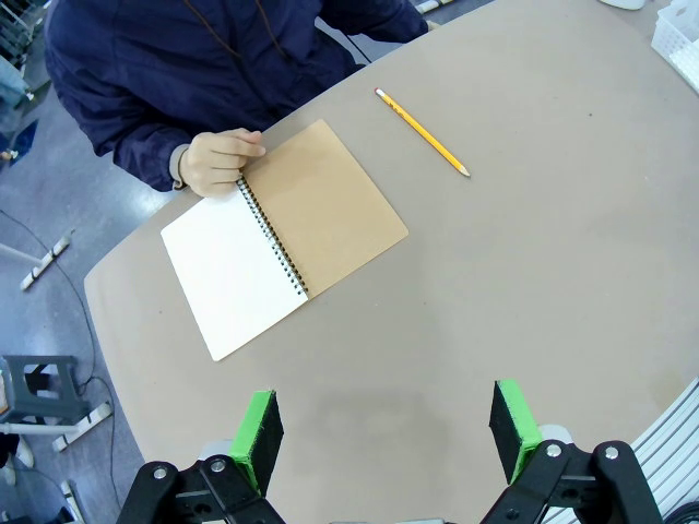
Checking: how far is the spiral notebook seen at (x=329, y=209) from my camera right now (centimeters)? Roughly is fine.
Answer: 47 cm
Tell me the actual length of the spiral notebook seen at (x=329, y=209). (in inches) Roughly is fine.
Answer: 11 in
